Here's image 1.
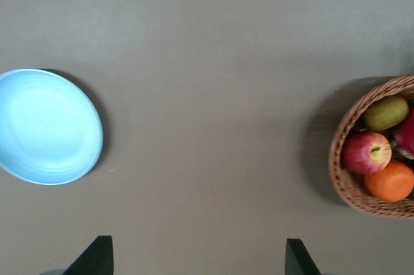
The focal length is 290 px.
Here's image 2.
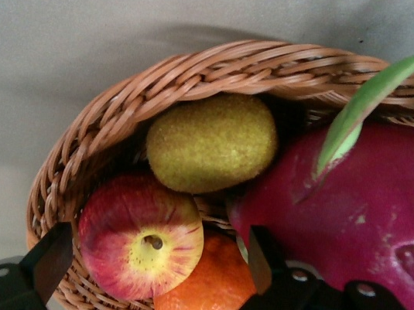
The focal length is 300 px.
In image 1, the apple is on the right.
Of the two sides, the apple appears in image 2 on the left.
